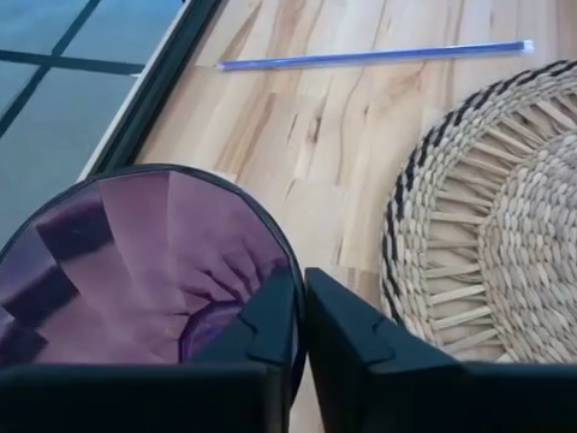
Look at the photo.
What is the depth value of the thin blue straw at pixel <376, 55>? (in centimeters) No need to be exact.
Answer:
37 centimeters
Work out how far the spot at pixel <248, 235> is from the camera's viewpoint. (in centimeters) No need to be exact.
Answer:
12 centimeters
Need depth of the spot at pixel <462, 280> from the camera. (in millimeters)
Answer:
256 millimeters
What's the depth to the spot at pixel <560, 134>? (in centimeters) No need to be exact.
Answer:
30 centimeters
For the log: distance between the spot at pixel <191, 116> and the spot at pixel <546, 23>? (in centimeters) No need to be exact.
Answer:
33 centimeters
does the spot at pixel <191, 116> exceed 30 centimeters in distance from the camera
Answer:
yes
